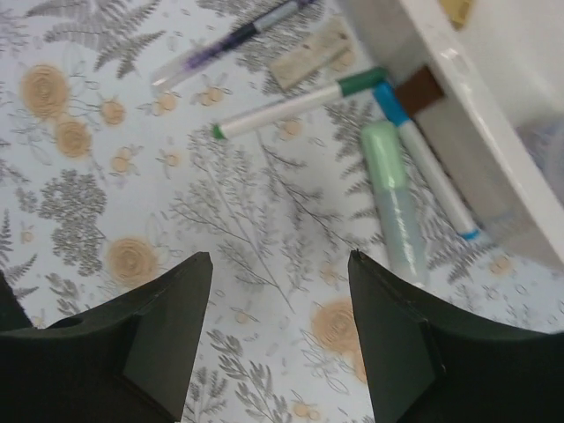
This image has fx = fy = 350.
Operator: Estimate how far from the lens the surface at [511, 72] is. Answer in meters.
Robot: 0.223m
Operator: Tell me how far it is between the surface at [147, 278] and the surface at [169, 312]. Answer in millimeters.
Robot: 196mm
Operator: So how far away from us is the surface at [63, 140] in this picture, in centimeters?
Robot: 26.7cm
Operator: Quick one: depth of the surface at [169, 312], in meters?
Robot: 0.095m
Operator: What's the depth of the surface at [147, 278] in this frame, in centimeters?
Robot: 27.4cm
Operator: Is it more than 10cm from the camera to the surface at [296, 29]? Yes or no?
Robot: yes
